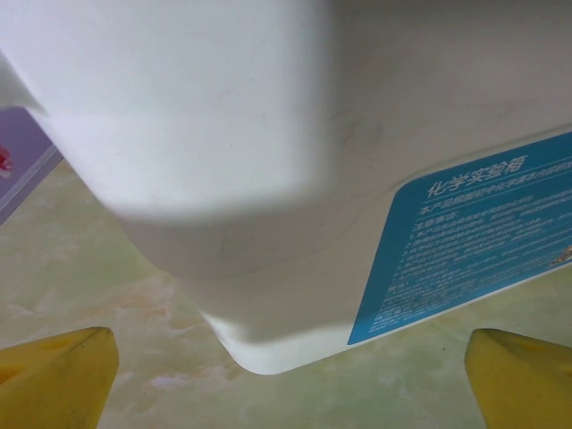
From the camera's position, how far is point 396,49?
2.01 inches

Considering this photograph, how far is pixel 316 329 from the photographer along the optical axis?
0.120 m

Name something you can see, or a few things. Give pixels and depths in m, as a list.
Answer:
- bin (268,179): 0.061 m

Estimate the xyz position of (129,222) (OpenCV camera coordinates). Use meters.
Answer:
(-0.030, 0.001, 0.066)

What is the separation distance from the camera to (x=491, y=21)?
0.172ft

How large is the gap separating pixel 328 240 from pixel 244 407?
10.8 centimetres

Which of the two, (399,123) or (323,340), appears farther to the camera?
(323,340)

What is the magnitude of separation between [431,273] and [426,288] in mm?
12

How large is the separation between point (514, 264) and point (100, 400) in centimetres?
14.9

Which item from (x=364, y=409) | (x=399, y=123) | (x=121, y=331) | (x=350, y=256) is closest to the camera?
(x=399, y=123)

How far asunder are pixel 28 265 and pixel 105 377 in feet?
0.522

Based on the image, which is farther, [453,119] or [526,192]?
[526,192]

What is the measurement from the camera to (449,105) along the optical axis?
61 mm

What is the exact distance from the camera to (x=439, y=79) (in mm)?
56

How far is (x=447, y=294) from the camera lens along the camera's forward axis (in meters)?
0.137

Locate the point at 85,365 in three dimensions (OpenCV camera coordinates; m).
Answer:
(-0.047, 0.035, 0.081)

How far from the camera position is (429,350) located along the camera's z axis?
0.161 meters

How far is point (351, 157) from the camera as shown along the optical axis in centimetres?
6.3
